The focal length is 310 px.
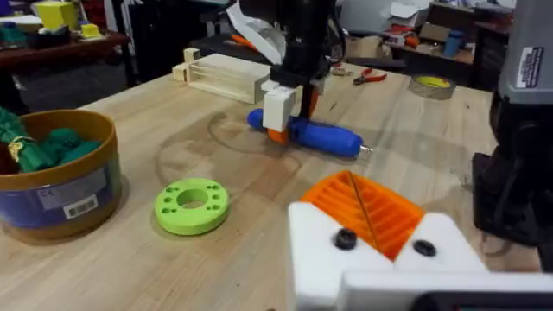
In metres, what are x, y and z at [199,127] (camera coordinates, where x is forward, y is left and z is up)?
(0.578, 0.137, 0.058)

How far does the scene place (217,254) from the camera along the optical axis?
1.126ft

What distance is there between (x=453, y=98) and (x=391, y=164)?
40.3 cm

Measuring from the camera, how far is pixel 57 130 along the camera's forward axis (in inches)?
15.08

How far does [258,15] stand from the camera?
1.438 ft

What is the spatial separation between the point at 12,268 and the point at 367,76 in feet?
2.696

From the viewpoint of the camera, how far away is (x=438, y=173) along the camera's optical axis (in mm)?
503

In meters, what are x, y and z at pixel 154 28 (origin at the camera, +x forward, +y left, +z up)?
(2.042, 0.777, 0.848)

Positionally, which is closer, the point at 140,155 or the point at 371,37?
the point at 140,155

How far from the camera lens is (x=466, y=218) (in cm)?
41.8

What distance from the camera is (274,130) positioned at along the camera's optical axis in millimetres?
485

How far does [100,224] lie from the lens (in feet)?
1.212

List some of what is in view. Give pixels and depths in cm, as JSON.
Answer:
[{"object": "wooden box", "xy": [226, 78], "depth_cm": 69.7}]

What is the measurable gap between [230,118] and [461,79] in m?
1.743

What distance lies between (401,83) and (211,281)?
74.0cm

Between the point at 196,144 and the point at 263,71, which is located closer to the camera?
the point at 196,144

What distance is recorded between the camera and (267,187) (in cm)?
44.4

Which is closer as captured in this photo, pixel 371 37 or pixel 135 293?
pixel 135 293
